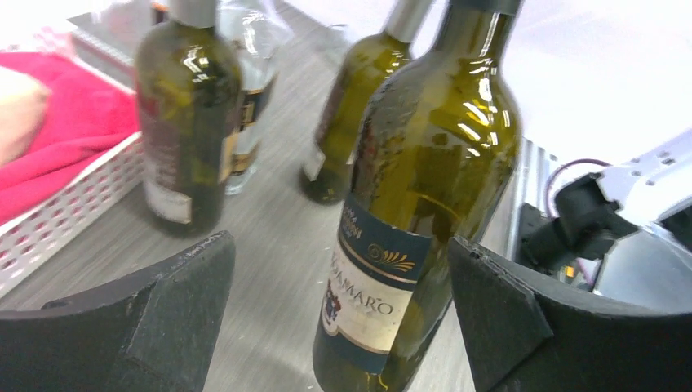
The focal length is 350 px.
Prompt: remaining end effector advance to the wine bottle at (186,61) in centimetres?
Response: about 12.4 cm

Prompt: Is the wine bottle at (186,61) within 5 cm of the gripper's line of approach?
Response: no

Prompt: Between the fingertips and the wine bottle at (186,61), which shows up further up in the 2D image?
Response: the wine bottle at (186,61)

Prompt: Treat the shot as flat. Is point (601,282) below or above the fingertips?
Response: below

